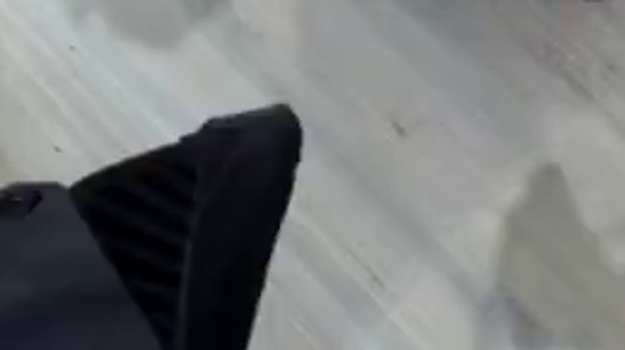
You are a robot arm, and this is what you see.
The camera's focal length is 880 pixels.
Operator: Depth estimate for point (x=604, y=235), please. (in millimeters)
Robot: 413 mm
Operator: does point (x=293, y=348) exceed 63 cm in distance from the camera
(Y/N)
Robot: N
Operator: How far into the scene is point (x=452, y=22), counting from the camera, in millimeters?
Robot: 440 mm
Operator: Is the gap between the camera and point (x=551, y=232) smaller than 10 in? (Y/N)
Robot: N
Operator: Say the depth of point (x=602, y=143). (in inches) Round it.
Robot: 16 in
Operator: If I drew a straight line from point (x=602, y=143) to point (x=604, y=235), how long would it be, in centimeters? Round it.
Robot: 4 cm
